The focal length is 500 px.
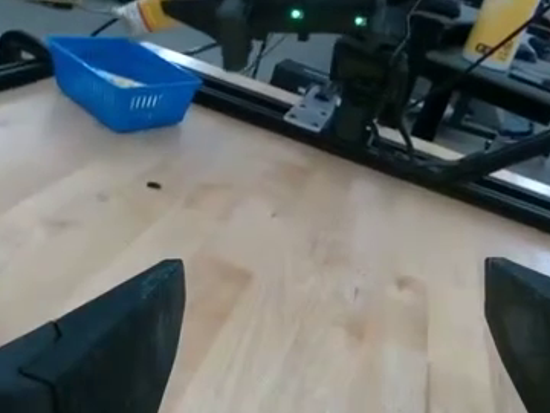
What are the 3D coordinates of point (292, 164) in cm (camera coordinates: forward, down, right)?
(55.8, -4.8, 2.0)

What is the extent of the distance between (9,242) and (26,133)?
165 mm

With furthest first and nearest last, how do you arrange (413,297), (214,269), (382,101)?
1. (382,101)
2. (413,297)
3. (214,269)

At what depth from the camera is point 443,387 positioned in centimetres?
32.9

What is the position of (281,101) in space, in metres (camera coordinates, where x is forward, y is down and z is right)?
(0.679, -0.145, 0.010)

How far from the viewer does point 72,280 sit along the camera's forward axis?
327 millimetres

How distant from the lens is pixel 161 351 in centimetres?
9.3

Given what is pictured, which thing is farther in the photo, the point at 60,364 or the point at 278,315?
the point at 278,315

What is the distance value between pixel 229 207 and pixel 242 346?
162 mm

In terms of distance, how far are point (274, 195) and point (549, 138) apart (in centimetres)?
31.5

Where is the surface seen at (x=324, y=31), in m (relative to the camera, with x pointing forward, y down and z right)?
(0.441, -0.159, 0.045)

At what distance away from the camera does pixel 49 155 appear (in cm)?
44.6

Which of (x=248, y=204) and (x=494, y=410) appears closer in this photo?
(x=494, y=410)

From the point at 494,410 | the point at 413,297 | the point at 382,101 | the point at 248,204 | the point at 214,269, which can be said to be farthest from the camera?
the point at 382,101

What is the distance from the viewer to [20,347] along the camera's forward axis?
6.8 cm

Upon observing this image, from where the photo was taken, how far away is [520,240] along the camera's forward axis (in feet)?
1.772

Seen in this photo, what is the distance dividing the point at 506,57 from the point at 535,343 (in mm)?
1101

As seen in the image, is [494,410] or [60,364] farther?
[494,410]

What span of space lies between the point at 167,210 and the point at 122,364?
1.147 feet

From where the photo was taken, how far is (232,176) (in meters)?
0.499

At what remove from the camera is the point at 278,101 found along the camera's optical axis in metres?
0.676

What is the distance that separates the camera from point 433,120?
1.619m

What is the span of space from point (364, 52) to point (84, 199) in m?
0.344
